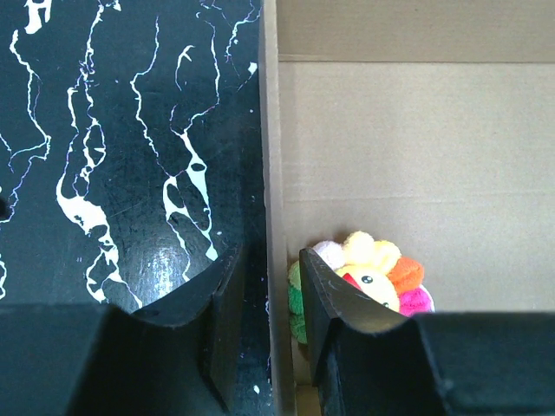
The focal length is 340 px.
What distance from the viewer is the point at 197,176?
18.3cm

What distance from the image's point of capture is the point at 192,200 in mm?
181

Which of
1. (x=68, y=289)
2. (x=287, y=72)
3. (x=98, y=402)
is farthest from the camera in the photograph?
(x=287, y=72)

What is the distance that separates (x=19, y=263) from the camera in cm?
16.9

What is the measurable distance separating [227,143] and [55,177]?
92 mm

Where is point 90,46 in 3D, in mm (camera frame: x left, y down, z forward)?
(104, -91, 185)

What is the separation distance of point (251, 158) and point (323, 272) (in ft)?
0.31

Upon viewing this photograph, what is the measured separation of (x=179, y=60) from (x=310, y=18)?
0.08 metres

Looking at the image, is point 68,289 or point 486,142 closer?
point 68,289

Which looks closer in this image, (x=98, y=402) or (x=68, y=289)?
(x=98, y=402)

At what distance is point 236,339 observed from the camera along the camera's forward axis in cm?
12.2

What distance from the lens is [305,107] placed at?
0.19m

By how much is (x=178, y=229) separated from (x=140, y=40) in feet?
0.36

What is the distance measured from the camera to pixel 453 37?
17.7 centimetres

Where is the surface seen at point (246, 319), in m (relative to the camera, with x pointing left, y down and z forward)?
(0.017, 0.057, 0.177)

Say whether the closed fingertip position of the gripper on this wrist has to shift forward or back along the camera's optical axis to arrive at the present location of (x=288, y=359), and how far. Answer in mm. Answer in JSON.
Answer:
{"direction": "back", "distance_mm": 37}

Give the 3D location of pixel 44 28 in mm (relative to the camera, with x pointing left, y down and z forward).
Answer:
(129, -101, 184)

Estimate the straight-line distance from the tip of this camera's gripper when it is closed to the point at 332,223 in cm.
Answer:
4.8

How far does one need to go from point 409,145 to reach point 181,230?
13.5cm

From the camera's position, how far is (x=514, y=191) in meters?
0.20

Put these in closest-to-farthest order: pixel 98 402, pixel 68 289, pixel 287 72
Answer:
1. pixel 98 402
2. pixel 68 289
3. pixel 287 72

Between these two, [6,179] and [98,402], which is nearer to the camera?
[98,402]

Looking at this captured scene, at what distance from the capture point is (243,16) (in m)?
0.20

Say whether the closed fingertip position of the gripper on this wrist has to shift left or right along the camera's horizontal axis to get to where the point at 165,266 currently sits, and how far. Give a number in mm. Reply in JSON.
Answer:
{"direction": "left", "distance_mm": 57}

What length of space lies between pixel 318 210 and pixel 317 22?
9.4cm

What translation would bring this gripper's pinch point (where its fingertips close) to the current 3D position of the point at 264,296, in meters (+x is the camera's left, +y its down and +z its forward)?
(0.005, 0.026, 0.030)

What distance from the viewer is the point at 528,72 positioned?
0.20m
